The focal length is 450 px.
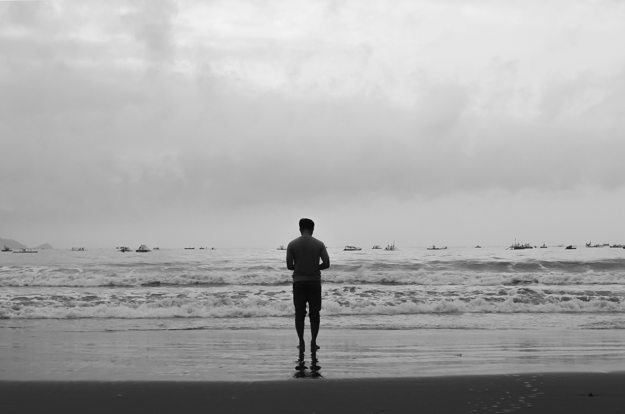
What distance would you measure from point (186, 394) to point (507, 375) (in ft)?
12.7

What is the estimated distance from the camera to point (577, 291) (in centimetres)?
1666

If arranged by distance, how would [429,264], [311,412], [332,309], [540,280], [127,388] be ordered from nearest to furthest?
1. [311,412]
2. [127,388]
3. [332,309]
4. [540,280]
5. [429,264]

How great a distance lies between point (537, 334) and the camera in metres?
9.31

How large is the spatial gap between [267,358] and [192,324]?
500 cm

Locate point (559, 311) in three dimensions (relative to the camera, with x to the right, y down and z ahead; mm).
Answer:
(7480, 3153, 13539)

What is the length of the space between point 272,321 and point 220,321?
54.3 inches

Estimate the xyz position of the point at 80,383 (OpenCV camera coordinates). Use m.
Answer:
(-2.73, 2.07, 5.28)

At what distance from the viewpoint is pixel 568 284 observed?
21.1 metres

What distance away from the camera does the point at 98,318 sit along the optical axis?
40.2 feet

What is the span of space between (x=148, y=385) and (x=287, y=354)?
2329 mm

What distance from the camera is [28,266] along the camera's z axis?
27.8 metres

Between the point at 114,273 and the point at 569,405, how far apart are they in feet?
75.7

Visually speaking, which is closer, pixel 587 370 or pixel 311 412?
pixel 311 412

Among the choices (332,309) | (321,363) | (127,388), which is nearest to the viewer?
(127,388)

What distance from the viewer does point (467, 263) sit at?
29.5 metres

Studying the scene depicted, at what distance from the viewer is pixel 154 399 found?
4.70 meters

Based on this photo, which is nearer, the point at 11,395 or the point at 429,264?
the point at 11,395

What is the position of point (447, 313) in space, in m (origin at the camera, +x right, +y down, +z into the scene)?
(4.02, 3.15, 13.30)

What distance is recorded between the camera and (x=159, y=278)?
71.6 feet

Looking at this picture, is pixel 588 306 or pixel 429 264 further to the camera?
pixel 429 264

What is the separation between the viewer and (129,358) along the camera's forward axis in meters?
6.73

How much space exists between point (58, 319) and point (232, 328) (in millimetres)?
5379
